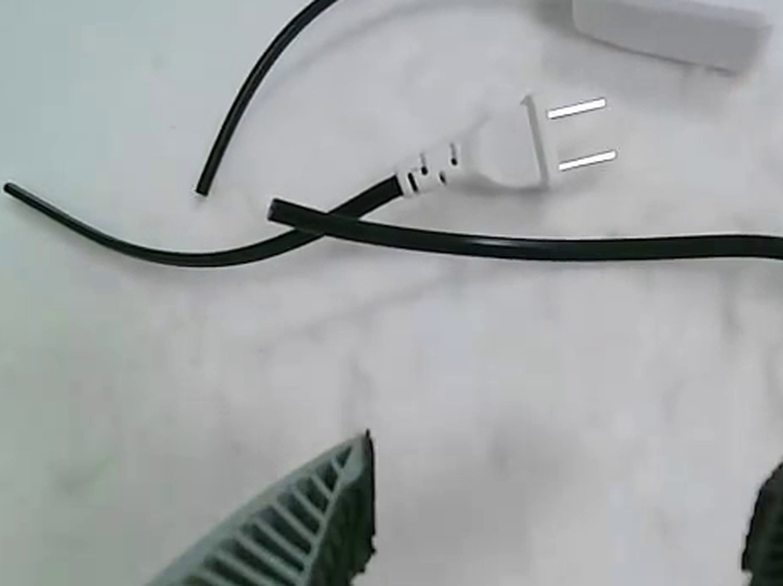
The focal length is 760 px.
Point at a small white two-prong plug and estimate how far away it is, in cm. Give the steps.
Position in the image: (509, 151)
Edges: (503, 111), (507, 188)
Apparent size = √((507 - 503)² + (188 - 111)²) = 77 px
Physical size ≈ 1.7 cm
Depth = focal length · physical size / apparent size = 760 · 1.7 / 77 = 16.8 cm
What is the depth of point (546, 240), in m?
0.166
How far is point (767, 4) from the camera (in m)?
0.160
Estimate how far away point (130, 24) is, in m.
0.207
